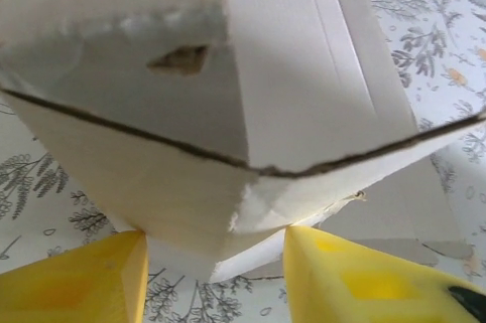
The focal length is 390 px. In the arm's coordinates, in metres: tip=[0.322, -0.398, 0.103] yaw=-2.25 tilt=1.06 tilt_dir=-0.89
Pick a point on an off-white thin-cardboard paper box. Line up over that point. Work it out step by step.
Off-white thin-cardboard paper box: at (184, 60)
Spot straight below the gripper: (145, 292)
Gap right in the picture ≈ -0.025 m (measured parallel to the ground, though from here the point appears right of the landing spot)
Gap up in the picture ≈ 0.006 m
Picture right, in the arm's axes = (cos(yaw), sin(yaw)) = (cos(-2.25), sin(-2.25)) = (-0.628, -0.778)
Picture up, in the arm's axes = (-sin(yaw), cos(yaw)) = (0.778, -0.628)
Move = gap right * picture right + gap up * picture up = -0.025 * (-0.628, -0.778) + 0.006 * (0.778, -0.628) = (0.020, 0.016) m
New position = tip + move = (0.322, -0.398) + (0.020, 0.016) = (0.342, -0.382) m
Length of the move = sqrt(0.020^2 + 0.016^2) = 0.026 m
Lined up before moving (within 0.02 m)? 0.026 >= 0.02, so no
